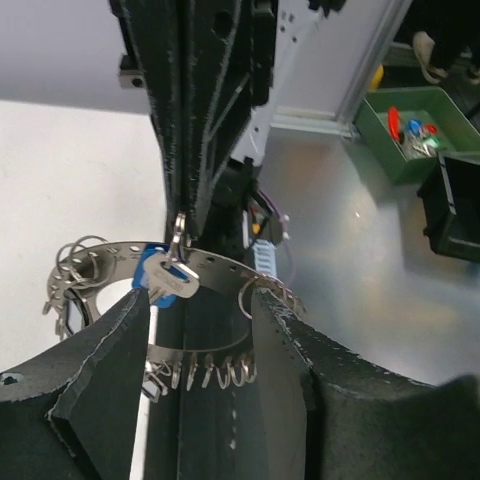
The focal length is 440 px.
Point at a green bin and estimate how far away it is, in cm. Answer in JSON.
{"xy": [424, 102], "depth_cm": 90.5}
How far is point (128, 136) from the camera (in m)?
0.762
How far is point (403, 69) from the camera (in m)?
2.476
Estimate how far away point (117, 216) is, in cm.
65.6
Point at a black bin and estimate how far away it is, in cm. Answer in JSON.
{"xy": [474, 230], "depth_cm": 73.3}
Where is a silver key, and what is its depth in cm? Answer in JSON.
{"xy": [168, 284], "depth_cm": 18.2}
